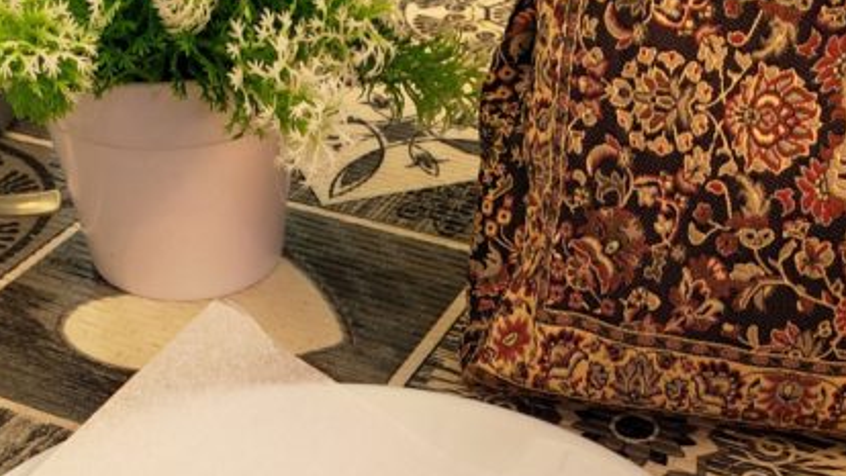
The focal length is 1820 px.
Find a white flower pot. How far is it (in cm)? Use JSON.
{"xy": [172, 193], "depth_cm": 57.8}
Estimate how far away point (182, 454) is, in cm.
51.1
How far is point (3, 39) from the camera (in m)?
0.50
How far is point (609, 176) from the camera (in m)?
0.52
